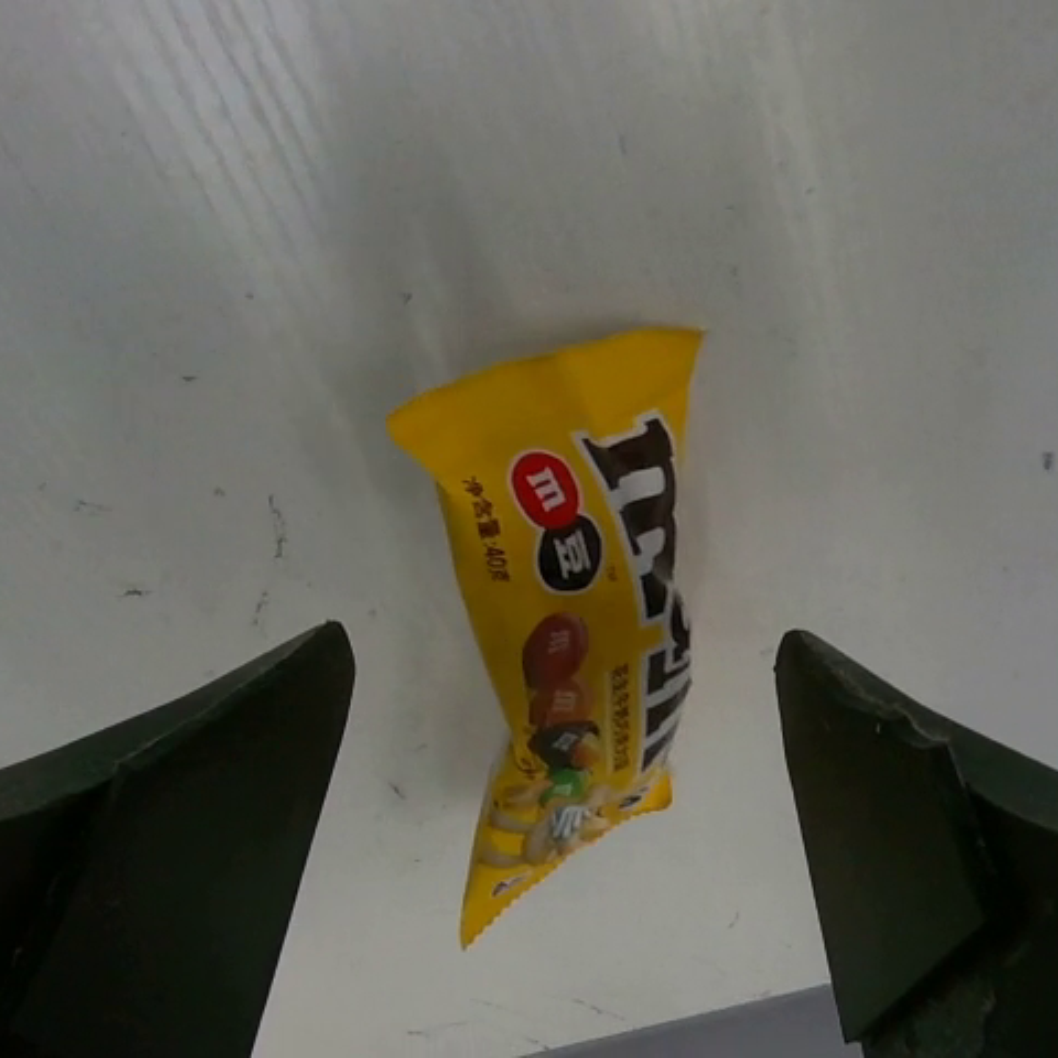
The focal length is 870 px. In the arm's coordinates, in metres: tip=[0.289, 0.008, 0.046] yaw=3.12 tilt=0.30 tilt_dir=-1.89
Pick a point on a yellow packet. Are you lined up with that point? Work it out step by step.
Yellow packet: at (549, 452)
Where the gripper would land: (561, 638)
Offset right in the picture ≈ -0.001 m
Offset up in the picture ≈ 0.033 m
Picture right, in the arm's axes = (cos(yaw), sin(yaw)) = (cos(3.12), sin(3.12)) = (-1.000, 0.022)
Picture up, in the arm's axes = (-sin(yaw), cos(yaw)) = (-0.022, -1.000)
Move = offset right × picture right + offset up × picture up = -0.001 × (-1.000, 0.022) + 0.033 × (-0.022, -1.000) = (0.000, -0.033) m
Target = tip + move = (0.289, 0.008) + (0.000, -0.033) = (0.289, -0.025) m
Length of the move = √(0.000² + (-0.033)²) = 0.033 m
Lined up (within 0.02 m)? 0.033 ≥ 0.02, so no
